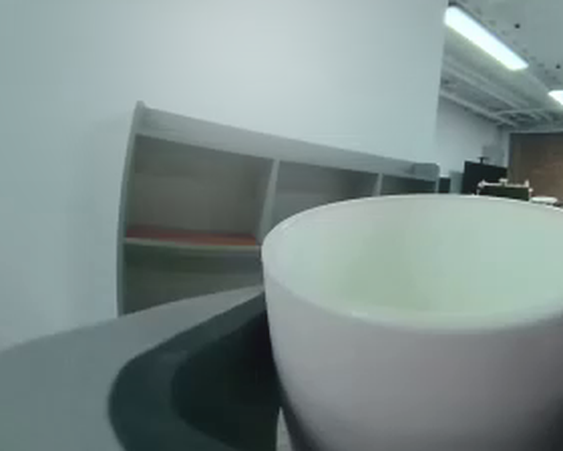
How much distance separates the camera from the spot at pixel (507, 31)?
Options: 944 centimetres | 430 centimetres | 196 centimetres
196 centimetres
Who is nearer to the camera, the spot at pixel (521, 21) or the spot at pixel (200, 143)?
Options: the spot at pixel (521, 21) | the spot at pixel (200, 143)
the spot at pixel (200, 143)
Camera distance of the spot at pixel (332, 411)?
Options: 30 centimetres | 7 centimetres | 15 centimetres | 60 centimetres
7 centimetres
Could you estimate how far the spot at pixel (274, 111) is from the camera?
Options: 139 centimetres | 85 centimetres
85 centimetres
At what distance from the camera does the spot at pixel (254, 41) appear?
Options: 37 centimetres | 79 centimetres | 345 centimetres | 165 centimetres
79 centimetres
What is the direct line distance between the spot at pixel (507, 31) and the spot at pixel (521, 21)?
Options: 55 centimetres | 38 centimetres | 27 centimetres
27 centimetres
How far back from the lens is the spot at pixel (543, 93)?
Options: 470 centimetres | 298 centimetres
298 centimetres
